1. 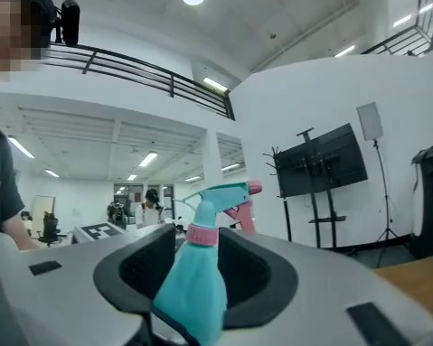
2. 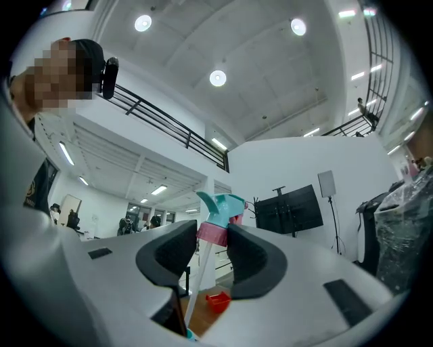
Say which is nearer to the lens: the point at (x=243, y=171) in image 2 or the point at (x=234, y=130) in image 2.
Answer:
the point at (x=243, y=171) in image 2
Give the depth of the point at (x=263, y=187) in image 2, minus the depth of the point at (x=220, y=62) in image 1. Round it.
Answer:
-1.4 m
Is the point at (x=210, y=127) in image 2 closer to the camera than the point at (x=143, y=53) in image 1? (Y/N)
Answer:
N
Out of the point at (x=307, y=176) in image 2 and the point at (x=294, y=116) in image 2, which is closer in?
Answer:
the point at (x=307, y=176) in image 2
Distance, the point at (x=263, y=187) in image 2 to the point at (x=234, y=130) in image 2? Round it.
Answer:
3.6 m
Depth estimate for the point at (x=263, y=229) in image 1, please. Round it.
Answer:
2.3 m
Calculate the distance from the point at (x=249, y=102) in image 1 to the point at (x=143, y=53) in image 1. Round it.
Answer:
2.6 m
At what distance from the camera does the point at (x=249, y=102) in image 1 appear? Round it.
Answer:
2.6 m
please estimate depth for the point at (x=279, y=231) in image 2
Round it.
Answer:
1.4 m
